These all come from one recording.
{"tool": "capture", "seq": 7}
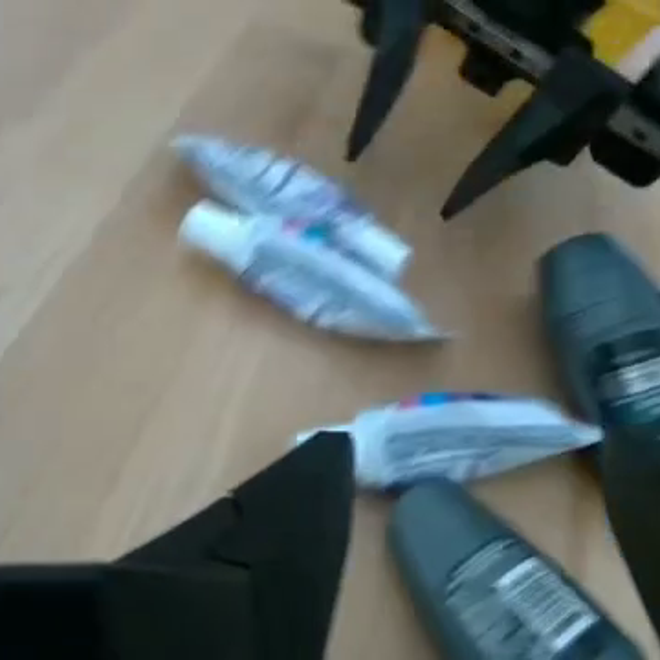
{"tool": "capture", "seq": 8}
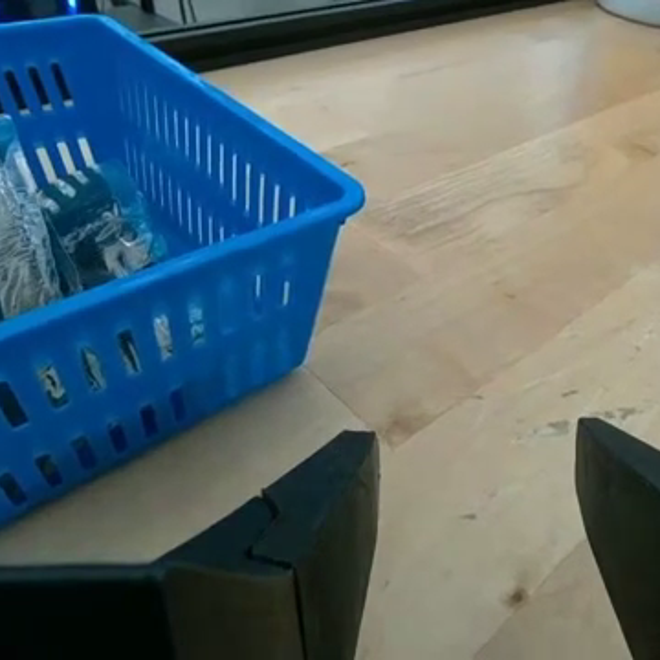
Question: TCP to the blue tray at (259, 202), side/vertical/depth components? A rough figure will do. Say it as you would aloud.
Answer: Left by five centimetres, up by three centimetres, forward by seven centimetres

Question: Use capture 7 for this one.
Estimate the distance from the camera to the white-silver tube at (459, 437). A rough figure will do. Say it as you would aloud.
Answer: Eighteen centimetres

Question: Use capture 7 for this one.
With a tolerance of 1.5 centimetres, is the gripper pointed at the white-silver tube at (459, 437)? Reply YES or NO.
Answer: NO

